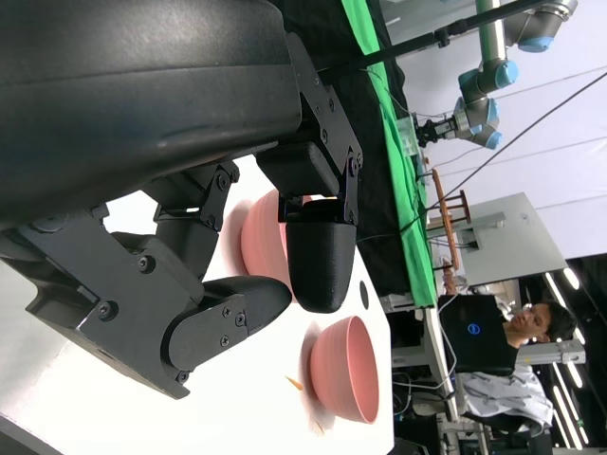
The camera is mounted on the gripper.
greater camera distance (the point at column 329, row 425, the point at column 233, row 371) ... The point at column 329, row 425.
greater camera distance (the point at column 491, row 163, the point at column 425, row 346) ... The point at column 491, row 163.
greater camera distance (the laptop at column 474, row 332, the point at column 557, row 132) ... The point at column 557, row 132.
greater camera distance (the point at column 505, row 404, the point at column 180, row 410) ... The point at column 505, row 404.
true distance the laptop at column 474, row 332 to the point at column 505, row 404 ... 0.75 m.
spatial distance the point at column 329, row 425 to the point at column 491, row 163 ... 2.30 m.
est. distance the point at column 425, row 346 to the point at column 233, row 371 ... 1.32 m.
